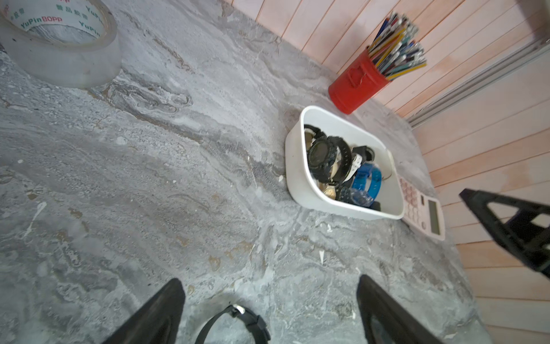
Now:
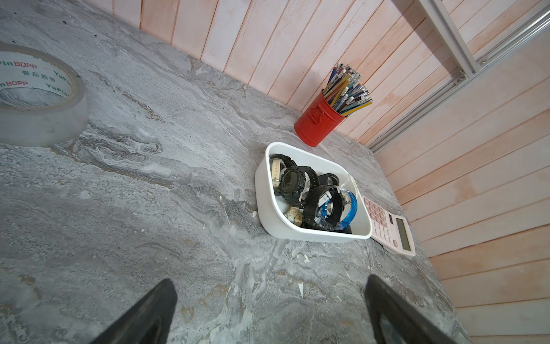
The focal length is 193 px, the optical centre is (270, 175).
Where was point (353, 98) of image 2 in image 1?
[405, 57]
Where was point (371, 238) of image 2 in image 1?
[400, 218]
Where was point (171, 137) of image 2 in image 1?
[201, 90]
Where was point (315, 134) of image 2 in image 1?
[352, 99]
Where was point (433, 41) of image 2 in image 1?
out of view
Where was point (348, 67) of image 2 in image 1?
[405, 18]
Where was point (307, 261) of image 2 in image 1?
[329, 230]
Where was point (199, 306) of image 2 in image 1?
[225, 258]
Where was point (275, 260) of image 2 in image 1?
[298, 226]
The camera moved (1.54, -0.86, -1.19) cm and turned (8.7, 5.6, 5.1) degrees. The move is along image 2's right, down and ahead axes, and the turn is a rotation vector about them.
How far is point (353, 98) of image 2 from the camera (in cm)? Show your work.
In image 1: (405, 57)
Lens distortion: small, but non-square pixels can throw off triangulation
Depth ≈ 42.0 cm
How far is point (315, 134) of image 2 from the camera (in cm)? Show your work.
In image 1: (352, 99)
Lens distortion: small
With the camera's turn undone = (352, 99) rotated by (-8.7, -5.6, -5.1) degrees = (322, 128)
Parallax in x = 322 - 315 = 7 px, too small to triangulate
Depth ≈ 51.0 cm
